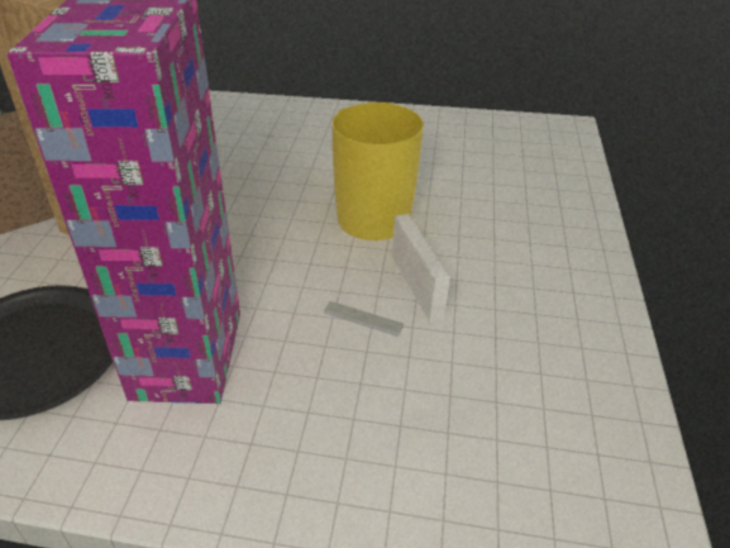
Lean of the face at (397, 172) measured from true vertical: 2°
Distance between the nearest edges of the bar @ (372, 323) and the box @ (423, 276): 2.0 cm
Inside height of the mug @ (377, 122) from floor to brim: 9.2 cm
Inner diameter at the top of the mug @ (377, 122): 7.2 cm
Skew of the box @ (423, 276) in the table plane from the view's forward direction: 19°
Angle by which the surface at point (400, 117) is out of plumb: 0°
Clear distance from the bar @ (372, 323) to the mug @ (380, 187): 8.8 cm
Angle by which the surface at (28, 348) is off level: 0°
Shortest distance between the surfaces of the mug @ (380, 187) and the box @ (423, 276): 2.3 cm
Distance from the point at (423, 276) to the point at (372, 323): 5.1 cm
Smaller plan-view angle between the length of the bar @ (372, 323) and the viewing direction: 69°
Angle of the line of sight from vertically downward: 50°
